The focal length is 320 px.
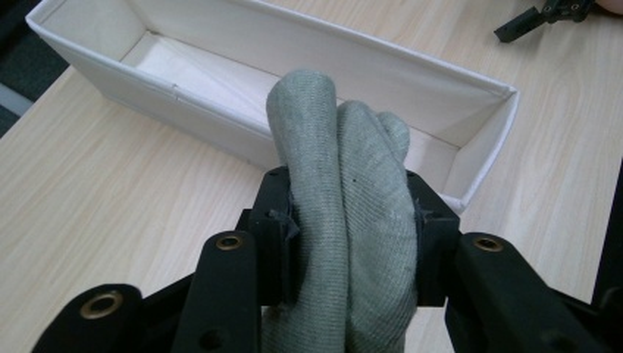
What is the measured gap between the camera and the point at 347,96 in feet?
1.067

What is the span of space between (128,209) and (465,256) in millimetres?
329

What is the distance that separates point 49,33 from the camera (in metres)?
0.274

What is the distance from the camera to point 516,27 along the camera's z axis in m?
0.330

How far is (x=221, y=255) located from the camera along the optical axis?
0.221 ft

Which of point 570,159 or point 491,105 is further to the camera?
point 570,159

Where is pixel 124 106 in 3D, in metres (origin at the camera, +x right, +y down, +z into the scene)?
(-0.216, -0.081, 0.366)

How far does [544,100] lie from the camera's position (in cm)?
32.5

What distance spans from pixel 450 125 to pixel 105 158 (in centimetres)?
35.1

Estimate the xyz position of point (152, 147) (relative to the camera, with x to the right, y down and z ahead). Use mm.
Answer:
(-172, -31, 342)

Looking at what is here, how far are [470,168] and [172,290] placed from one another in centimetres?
20.7

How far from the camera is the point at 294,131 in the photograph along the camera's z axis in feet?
0.299

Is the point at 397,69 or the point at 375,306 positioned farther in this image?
the point at 397,69

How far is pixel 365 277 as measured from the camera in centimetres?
7.9

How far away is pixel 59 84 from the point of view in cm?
38.9

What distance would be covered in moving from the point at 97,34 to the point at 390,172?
39.2 cm

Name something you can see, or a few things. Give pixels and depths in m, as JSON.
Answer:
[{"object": "box", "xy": [470, 111], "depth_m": 0.246}, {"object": "rolled grey-green cloth", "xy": [346, 221], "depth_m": 0.085}]

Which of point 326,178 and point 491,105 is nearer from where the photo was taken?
point 326,178
